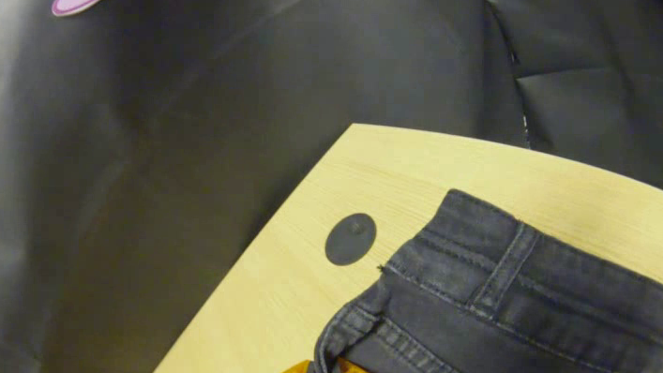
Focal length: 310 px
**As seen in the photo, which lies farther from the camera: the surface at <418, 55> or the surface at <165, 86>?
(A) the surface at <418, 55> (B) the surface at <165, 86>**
A

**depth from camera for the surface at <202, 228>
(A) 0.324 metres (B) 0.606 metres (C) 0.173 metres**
A

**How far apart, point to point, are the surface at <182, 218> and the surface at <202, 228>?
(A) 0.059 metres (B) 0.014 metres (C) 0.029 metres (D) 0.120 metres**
C

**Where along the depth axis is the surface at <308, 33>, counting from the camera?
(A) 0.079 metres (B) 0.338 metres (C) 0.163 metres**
B

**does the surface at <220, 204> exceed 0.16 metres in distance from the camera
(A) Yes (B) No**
A

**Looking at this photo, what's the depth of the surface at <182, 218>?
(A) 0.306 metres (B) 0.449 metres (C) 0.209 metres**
A

